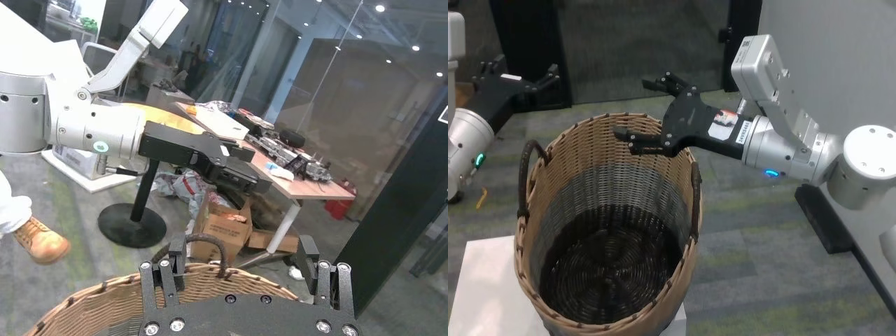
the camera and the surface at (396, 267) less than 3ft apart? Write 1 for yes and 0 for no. 0
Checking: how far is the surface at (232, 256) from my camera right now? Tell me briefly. The surface at (232, 256) sits 5.7ft from the camera.
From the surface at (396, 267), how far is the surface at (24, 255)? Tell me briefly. distance from the surface at (396, 267) to the surface at (24, 255) is roughly 6.5ft
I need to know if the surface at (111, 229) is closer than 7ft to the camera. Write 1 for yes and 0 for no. 1
